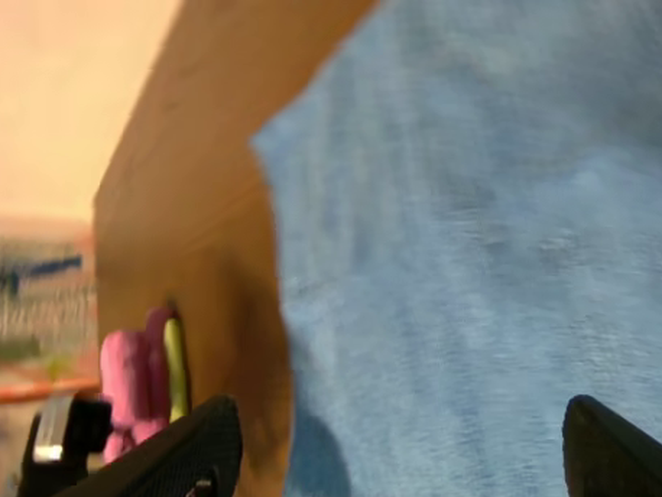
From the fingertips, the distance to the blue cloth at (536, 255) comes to 5.3 in.
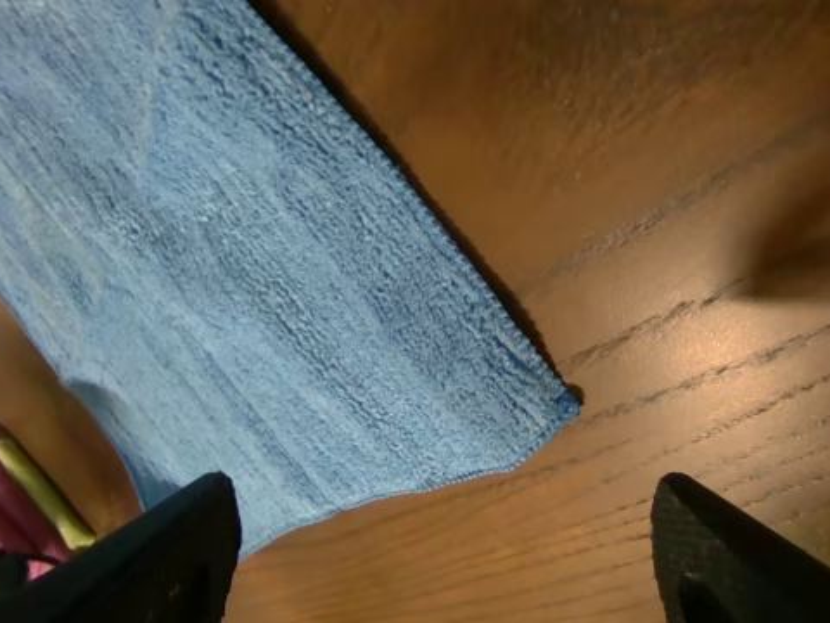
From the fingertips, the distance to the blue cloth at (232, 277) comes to 5.3 in.
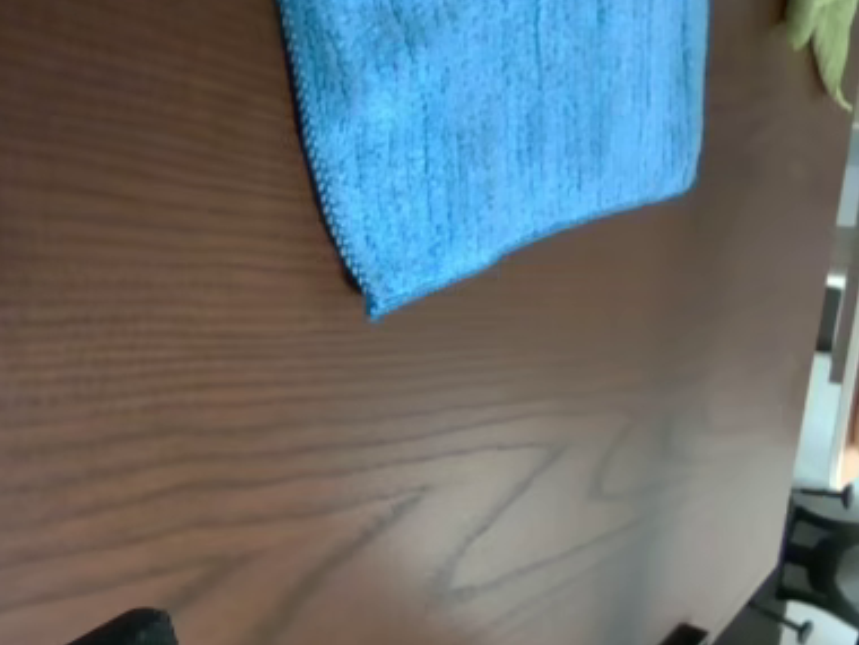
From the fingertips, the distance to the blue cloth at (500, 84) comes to 8.9 in.
